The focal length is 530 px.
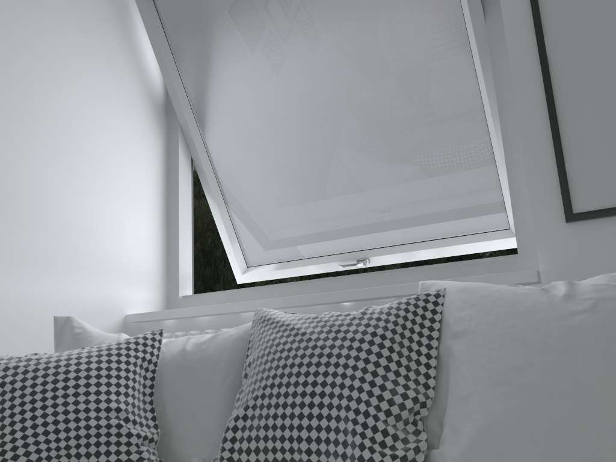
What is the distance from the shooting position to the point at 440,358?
1.07m

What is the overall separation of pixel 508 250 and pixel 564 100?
4.47m

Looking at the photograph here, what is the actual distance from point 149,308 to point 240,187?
640 mm

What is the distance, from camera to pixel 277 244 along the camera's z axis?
2364mm

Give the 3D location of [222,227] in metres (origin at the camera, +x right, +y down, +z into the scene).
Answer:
(-0.39, -0.01, 2.42)

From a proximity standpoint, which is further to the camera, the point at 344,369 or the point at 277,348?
the point at 277,348

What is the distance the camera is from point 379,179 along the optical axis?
6.77ft

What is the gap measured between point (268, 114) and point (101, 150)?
0.66 metres

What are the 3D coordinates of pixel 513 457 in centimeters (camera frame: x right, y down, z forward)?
(31, 34, 80)

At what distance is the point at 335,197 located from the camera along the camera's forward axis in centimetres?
217

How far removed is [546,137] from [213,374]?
3.47ft

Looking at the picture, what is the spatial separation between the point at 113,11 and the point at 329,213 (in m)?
1.20

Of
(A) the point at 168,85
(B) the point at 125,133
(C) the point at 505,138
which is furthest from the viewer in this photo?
(A) the point at 168,85

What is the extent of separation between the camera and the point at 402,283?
5.55ft

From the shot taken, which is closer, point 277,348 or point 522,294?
point 522,294

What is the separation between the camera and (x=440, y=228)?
2032 millimetres

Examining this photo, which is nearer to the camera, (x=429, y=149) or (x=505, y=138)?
(x=505, y=138)

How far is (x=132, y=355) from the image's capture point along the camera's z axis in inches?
50.2

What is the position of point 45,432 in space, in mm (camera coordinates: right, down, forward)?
(-543, 416, 1104)

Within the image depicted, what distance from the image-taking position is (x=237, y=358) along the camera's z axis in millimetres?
1332

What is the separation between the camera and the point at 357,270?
6.42 meters

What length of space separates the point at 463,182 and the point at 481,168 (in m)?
0.08

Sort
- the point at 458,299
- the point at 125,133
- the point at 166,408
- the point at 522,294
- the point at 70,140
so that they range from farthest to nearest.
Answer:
the point at 125,133 > the point at 70,140 > the point at 166,408 > the point at 458,299 > the point at 522,294
